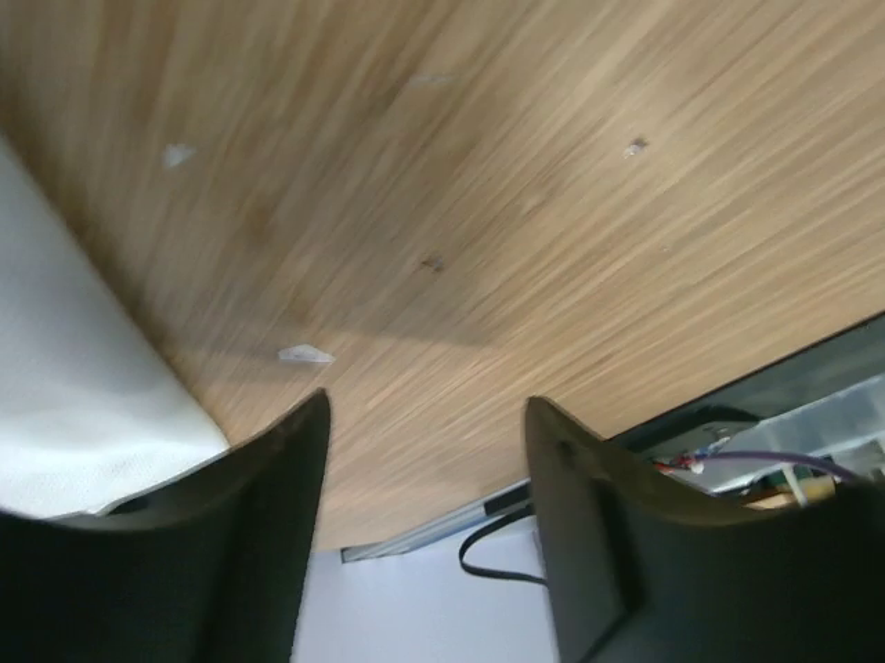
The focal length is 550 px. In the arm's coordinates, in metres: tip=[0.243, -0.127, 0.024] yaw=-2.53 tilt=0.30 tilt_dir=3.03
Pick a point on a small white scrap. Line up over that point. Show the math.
Small white scrap: at (302, 352)
Going straight down, the gripper lands at: (420, 352)
Gap right in the image ≈ -0.030 m
Gap up in the image ≈ 0.014 m
Image right, in the arm's axes = (cos(yaw), sin(yaw)) = (cos(-2.53), sin(-2.53)) = (-0.819, -0.574)
Image up, in the arm's axes = (-sin(yaw), cos(yaw)) = (0.574, -0.819)
Move = gap right × image right + gap up × image up = -0.030 × (-0.819, -0.574) + 0.014 × (0.574, -0.819) = (0.033, 0.006) m
Goal = tip + move = (0.243, -0.127) + (0.033, 0.006) = (0.276, -0.121) m
Length of the move = √(0.033² + 0.006²) = 0.034 m
Lined up to begin with (within 0.02 m)? 0.034 ≥ 0.02, so no
